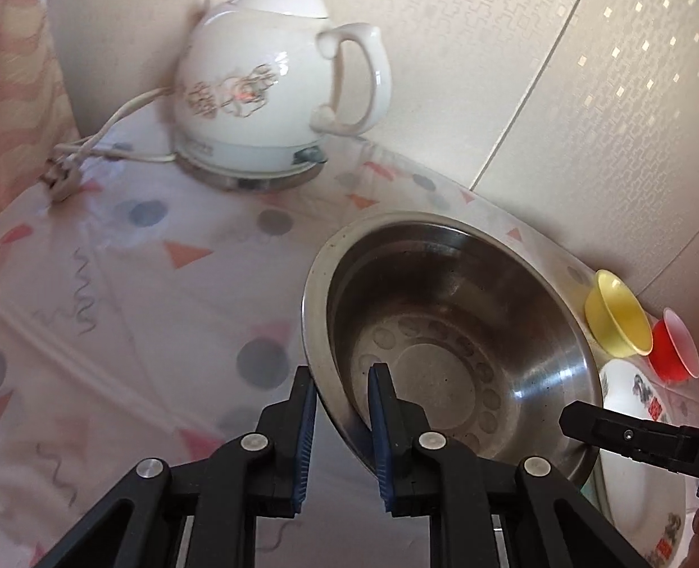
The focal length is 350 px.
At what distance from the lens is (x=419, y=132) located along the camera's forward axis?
0.377 metres

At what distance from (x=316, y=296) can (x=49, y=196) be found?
0.252 m

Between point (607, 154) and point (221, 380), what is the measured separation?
0.476 m

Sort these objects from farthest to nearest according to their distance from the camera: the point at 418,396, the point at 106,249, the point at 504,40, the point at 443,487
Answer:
the point at 504,40 → the point at 106,249 → the point at 418,396 → the point at 443,487

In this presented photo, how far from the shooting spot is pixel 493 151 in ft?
1.225

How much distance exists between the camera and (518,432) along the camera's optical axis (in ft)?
0.562

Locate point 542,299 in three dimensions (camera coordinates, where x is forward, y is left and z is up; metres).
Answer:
(0.194, -0.122, -0.010)

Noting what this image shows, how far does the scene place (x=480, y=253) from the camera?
0.651 ft

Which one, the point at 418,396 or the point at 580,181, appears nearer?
the point at 418,396

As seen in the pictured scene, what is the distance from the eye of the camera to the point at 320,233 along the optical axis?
0.270 metres

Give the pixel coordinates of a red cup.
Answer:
(675, 344)

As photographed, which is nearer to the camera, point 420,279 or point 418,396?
point 418,396

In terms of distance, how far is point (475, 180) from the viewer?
408mm

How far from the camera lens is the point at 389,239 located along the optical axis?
0.583 feet

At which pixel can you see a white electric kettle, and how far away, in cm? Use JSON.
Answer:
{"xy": [276, 89], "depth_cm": 21.6}

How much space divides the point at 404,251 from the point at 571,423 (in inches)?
5.06

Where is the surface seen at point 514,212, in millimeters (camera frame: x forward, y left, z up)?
(422, -224, 97)

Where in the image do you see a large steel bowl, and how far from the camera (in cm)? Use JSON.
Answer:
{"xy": [455, 330], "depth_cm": 20.7}

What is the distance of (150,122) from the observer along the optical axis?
11.83 inches

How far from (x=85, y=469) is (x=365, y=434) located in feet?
0.476

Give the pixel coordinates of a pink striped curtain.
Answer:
(6,60)
